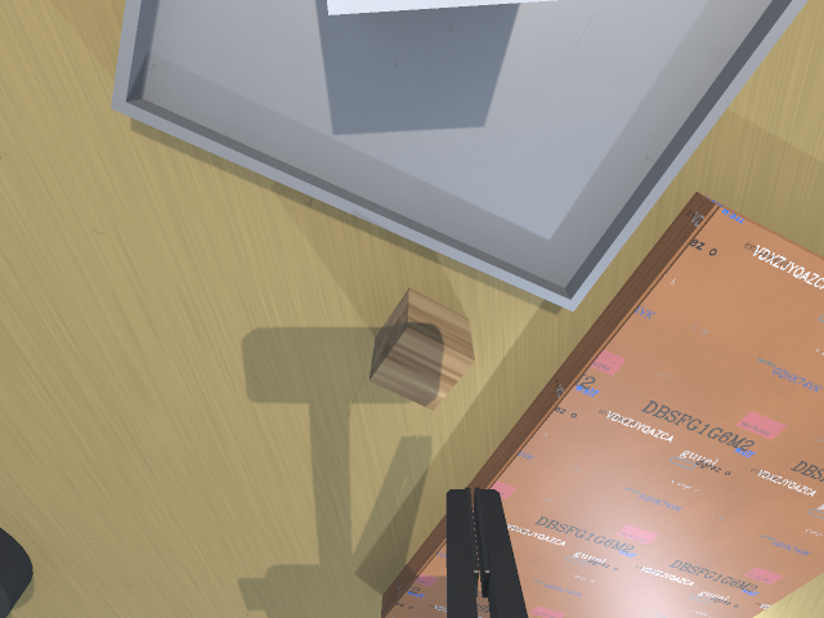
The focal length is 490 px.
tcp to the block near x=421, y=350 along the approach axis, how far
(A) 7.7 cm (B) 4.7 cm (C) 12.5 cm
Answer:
(B) 4.7 cm
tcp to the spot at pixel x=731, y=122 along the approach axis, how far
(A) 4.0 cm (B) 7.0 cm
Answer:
(B) 7.0 cm
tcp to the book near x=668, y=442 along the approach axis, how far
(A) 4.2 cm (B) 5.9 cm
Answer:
(B) 5.9 cm
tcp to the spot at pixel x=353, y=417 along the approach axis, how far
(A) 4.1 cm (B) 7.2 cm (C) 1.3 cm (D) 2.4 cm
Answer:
(B) 7.2 cm
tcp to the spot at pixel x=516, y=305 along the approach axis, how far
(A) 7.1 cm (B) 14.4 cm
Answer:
(A) 7.1 cm
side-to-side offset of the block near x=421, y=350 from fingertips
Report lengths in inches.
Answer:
0.4 in to the left
